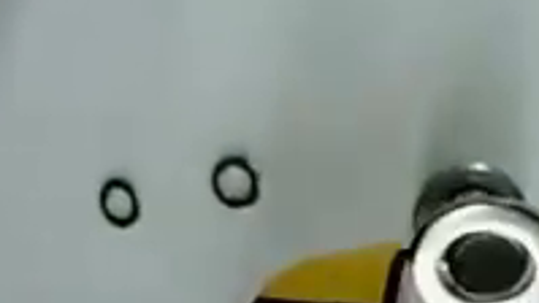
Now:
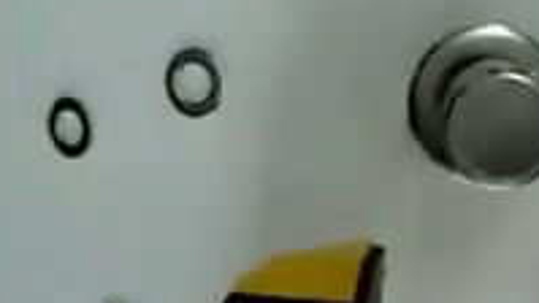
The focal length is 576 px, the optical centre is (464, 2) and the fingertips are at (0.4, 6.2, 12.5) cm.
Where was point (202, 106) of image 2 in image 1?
[242, 200]
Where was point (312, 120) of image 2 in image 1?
[332, 218]
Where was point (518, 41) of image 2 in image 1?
[501, 179]
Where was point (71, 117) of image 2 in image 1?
[122, 195]
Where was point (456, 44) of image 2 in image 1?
[451, 175]
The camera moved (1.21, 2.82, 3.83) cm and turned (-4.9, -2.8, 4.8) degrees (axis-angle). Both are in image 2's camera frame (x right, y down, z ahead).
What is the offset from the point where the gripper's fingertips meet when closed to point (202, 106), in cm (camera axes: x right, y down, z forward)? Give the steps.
Match in image 1: (242, 200)
Lens distortion: large, but it has little effect on this depth
Without the rotation = (242, 200) rotated by (4.9, 2.8, -4.8) degrees = (293, 159)
Disparity in x = 293 − 202 = 91 px
Pixels from centre = 293 − 464 = -171 px
Depth = (focal length × move right − pixels from centre × move ahead) ÷ disparity = (576 × 1.21 − (-171) × 3.83) ÷ 91 = (696.96 − (-654.93)) ÷ 91 = 1351.89 ÷ 91 = 14.9 cm
Right of the camera ≈ -7.5 cm
Down from the camera ≈ 2.9 cm
From the fingertips = (right, down, depth) − fingertips = (-7.5, 2.9, 14.9) − (0.4, 6.2, 12.5) = (-7.9, -3.3, 2.4) cm
Between the fingers? no
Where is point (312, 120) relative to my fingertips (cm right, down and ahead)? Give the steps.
Match in image 1: (332, 218)
Lens distortion: large, but it has little effect on this depth
Without the rotation = (332, 218) rotated by (4.9, 2.8, -4.8) degrees = (380, 170)
Disparity in x = 380 − 312 = 68 px
Pixels from centre = 380 − 464 = -84 px
Depth = (focal length × move right − pixels from centre × move ahead) ÷ disparity = (576 × 1.21 − (-84) × 3.83) ÷ 68 = (696.96 − (-321.72)) ÷ 68 = 1018.68 ÷ 68 = 15.0 cm
Right of the camera ≈ -4.1 cm
Down from the camera ≈ 3.2 cm
From the fingertips = (right, down, depth) − fingertips = (-4.1, 3.2, 15.0) − (0.4, 6.2, 12.5) = (-4.5, -3.0, 2.5) cm
Between the fingers? no
